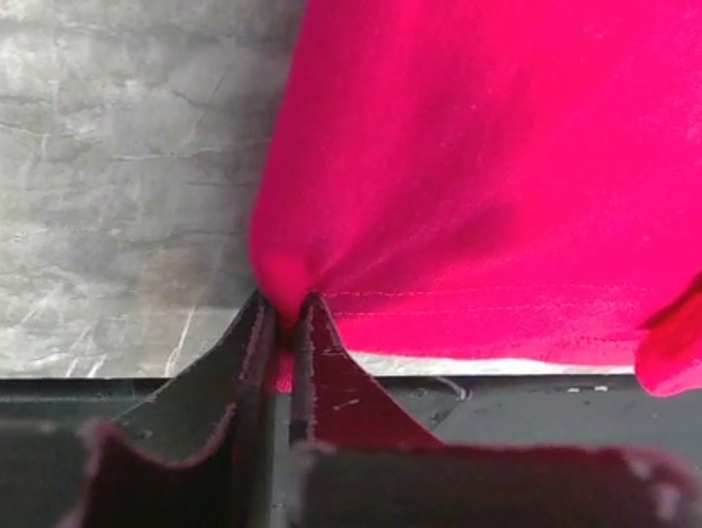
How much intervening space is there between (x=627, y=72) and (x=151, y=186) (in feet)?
0.280

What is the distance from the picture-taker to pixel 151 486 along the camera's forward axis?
43mm

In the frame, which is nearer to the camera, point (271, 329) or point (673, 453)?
point (271, 329)

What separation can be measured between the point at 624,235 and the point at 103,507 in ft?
0.461

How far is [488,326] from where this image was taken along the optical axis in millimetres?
171

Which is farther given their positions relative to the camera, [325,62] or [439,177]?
[439,177]

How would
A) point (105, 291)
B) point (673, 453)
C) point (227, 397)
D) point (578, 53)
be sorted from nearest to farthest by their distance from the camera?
point (227, 397) → point (578, 53) → point (105, 291) → point (673, 453)

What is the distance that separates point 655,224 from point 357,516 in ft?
0.464

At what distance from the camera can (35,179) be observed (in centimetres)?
11.0

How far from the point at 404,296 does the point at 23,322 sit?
81 millimetres

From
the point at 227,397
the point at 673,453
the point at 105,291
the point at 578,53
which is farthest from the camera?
the point at 673,453

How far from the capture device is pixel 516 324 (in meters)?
0.173

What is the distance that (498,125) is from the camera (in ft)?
0.398

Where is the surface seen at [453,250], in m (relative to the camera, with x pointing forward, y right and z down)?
(0.143, 0.021, -0.003)

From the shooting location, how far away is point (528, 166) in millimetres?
130

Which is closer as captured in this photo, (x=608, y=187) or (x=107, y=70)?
(x=107, y=70)

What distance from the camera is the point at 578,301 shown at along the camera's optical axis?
0.172 meters

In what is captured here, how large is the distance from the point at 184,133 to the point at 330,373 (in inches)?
1.81

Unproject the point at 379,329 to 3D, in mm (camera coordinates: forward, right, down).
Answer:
(161, 7, 15)

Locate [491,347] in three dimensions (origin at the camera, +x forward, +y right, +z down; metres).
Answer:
(0.179, 0.036, 0.021)

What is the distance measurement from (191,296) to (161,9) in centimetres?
6.7

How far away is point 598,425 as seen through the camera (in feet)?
0.812

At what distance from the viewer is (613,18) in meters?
0.109
